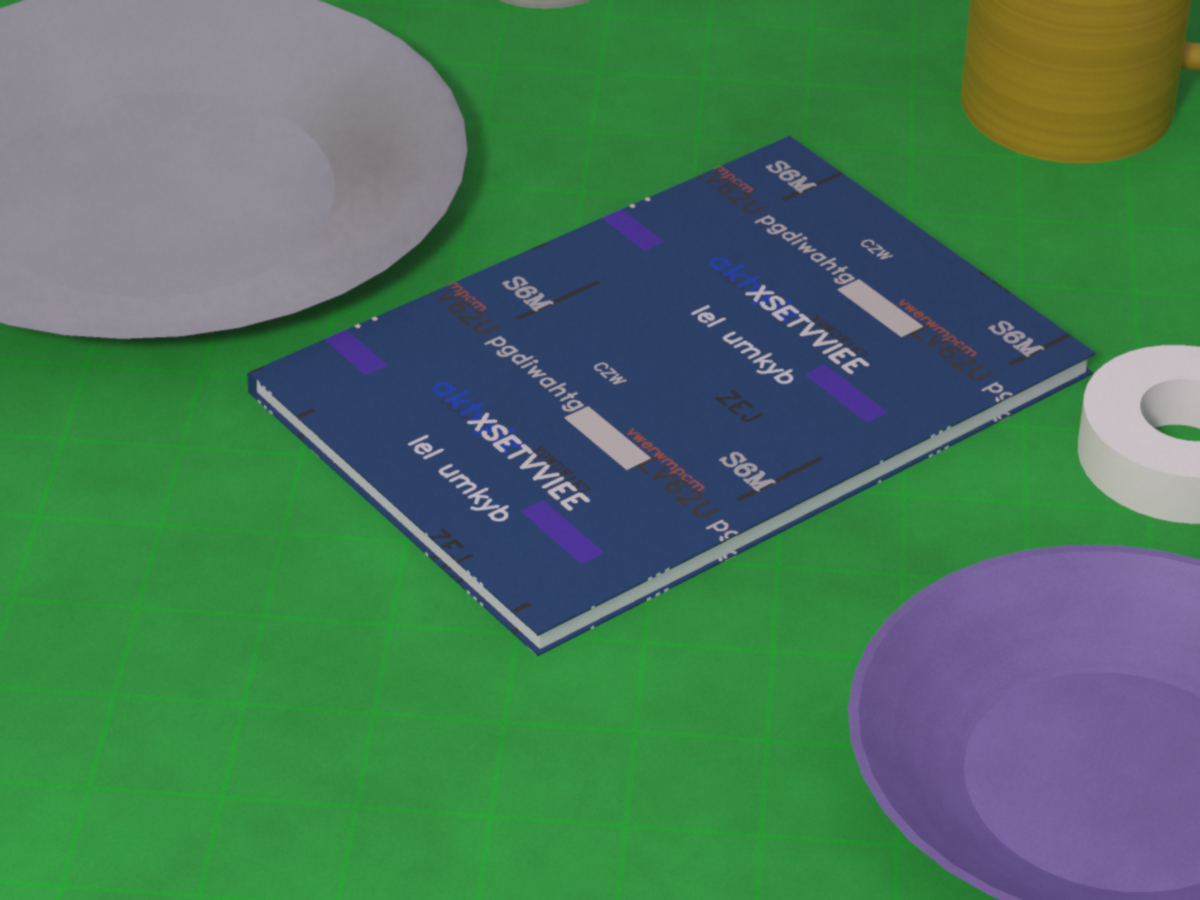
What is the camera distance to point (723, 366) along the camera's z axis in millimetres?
1147

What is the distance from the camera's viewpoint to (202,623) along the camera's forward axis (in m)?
1.059

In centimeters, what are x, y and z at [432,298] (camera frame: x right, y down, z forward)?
(-5.6, -5.1, 117.2)

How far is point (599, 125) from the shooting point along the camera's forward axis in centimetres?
127.0

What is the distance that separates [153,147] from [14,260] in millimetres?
80

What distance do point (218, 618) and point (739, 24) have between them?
38.0 cm

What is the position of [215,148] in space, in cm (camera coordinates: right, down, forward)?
(-13.8, -10.8, 124.7)

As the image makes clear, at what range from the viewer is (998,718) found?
1.027 meters

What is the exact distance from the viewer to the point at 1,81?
4.147ft

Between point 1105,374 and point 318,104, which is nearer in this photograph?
point 1105,374

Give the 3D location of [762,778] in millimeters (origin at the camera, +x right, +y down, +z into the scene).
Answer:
(47, 96, 1012)

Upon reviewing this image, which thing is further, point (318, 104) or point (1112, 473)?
point (318, 104)

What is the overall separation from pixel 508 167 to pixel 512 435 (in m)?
0.164

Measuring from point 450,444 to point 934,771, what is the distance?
0.204 meters

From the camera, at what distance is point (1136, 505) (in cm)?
110.6

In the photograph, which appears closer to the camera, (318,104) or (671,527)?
(671,527)

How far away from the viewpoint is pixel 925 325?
1166 mm

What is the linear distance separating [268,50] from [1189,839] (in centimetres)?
48.5

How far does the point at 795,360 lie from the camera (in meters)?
1.150

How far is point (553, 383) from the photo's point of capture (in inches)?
44.80

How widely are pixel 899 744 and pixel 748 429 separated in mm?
156
